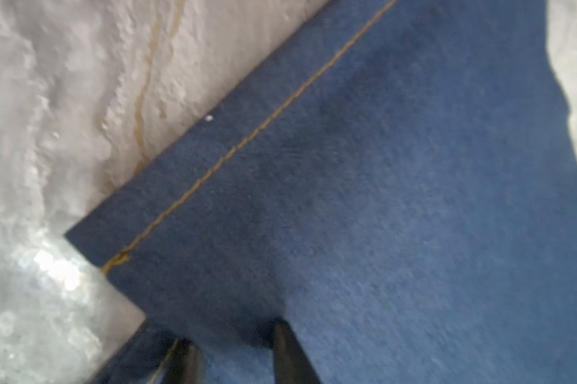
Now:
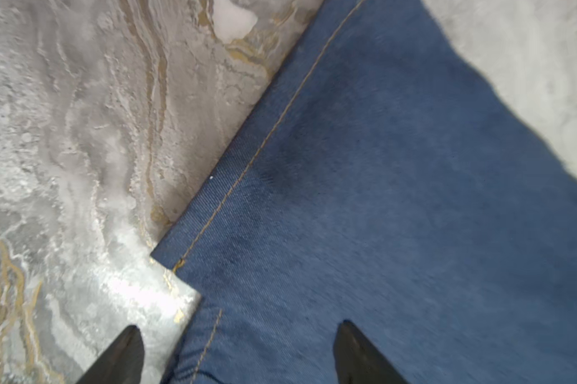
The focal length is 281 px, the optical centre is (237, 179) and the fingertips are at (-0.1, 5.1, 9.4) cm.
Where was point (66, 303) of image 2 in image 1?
out of view
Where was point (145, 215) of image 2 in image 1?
[124, 174]
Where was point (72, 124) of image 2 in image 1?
out of view
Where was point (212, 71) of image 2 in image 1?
out of view
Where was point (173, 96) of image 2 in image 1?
out of view
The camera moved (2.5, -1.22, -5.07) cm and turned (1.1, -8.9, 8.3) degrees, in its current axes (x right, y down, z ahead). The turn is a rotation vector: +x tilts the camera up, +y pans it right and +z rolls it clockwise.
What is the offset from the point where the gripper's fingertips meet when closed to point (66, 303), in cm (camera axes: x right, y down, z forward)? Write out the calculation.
In image 1: out of view, so can't triangulate
Estimated depth ≈ 13.8 cm
Right of the camera ≈ -8.4 cm
Down from the camera ≈ 5.7 cm
Offset = (right, down, depth) - fingertips = (-8.4, 5.7, 13.8) - (-0.1, 5.1, 9.4) = (-8.3, 0.6, 4.4) cm
Would closing now pinch that exact spot? no
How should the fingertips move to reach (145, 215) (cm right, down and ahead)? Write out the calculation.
In image 1: (124, 174)
Lens distortion: small
With the camera's turn undone = (124, 174) rotated by (-1.1, 8.9, -8.3) degrees = (173, 192)
Parallax in x = 173 - 145 = 28 px
Pixels from centre = 173 - 237 = -64 px
Depth = (focal length · move right - pixels from centre · move ahead) / parallax = (281 · 2.5 - (-64) · (-5.07)) / 28 = (702.5 - 324.48) / 28 = 378.02 / 28 = 13.5 cm
Right of the camera = (x - centre x) · depth / focal length = (145 - 237) · 13.5 / 281 = -4.4 cm
Down from the camera = (y - centre y) · depth / focal length = (215 - 179) · 13.5 / 281 = 1.7 cm
Offset = (right, down, depth) - fingertips = (-4.4, 1.7, 13.5) - (-0.1, 5.1, 9.4) = (-4.3, -3.4, 4.1) cm
Would closing now pinch that exact spot? no
